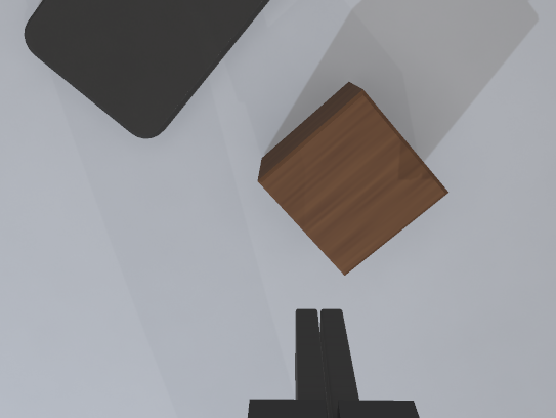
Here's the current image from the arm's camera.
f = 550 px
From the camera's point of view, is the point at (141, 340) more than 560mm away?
no
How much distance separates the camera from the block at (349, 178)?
20.5cm
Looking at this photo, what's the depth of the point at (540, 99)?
24.2cm
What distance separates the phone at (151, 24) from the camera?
22.6cm
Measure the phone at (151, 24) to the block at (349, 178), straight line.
10.5cm
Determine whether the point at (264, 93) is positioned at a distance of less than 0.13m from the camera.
no
